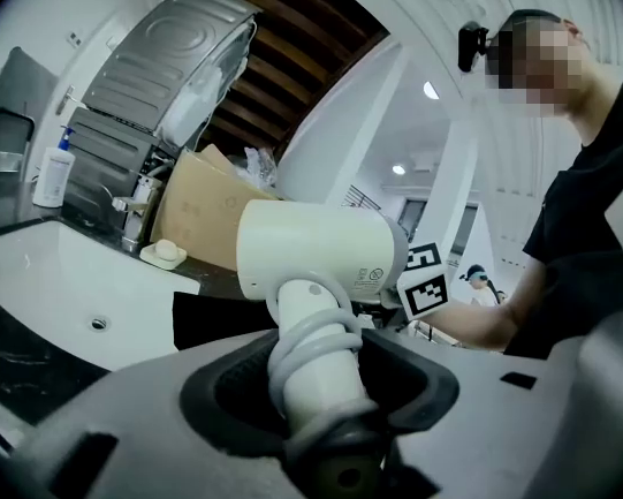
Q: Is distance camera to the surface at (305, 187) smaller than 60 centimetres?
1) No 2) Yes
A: 1
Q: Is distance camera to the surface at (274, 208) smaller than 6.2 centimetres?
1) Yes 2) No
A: 2
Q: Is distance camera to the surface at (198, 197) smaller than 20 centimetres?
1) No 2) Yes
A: 1
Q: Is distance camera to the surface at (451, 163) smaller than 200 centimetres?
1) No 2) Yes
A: 2
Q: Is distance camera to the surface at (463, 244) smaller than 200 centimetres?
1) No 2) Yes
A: 1
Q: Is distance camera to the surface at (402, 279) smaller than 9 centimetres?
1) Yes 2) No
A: 2
